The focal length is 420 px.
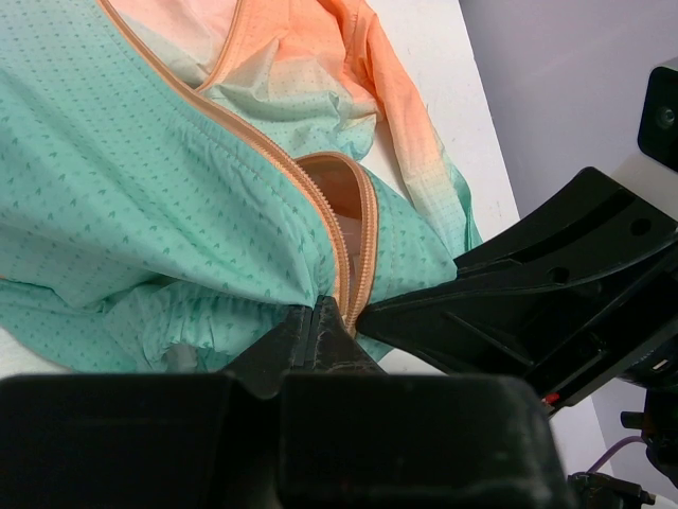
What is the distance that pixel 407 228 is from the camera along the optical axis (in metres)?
0.168

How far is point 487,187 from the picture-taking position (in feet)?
2.015

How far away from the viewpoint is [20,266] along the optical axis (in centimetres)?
18.2

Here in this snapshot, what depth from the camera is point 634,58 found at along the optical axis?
1.841 ft

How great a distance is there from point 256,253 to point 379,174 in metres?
0.351

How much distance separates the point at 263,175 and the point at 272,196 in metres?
0.011

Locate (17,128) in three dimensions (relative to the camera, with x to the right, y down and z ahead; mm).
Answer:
(-111, -46, 145)

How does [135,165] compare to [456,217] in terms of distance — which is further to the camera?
[456,217]

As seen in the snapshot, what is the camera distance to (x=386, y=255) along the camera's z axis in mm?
162

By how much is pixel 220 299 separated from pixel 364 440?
0.130 metres

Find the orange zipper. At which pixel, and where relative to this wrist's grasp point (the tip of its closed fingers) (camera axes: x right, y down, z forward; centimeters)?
(367,235), offset (2.0, -2.6, 1.5)

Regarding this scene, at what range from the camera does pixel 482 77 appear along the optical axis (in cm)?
71.6

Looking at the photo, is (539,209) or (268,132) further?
(268,132)

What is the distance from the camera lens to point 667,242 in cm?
14.7

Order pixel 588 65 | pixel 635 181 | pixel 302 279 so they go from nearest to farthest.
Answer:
pixel 302 279 → pixel 635 181 → pixel 588 65

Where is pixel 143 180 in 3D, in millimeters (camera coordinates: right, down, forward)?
(-69, -29, 152)

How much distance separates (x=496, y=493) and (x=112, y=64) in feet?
0.652

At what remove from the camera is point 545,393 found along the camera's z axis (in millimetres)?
177
